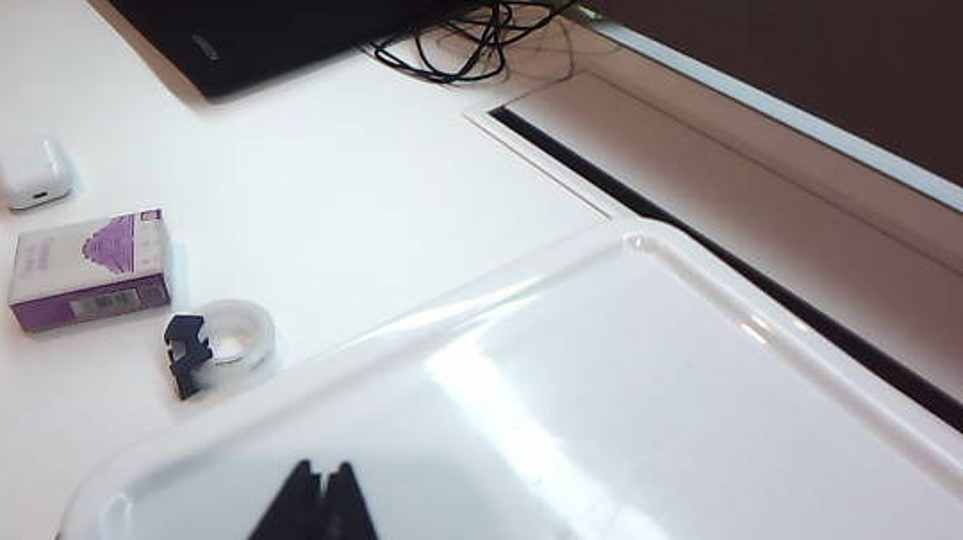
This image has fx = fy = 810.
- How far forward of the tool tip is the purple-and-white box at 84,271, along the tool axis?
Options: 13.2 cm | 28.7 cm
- 28.7 cm
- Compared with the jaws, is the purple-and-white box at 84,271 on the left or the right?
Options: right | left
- left
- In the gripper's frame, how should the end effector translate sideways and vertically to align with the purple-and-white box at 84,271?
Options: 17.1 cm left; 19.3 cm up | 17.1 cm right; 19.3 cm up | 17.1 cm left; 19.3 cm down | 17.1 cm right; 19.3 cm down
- 17.1 cm left; 19.3 cm down
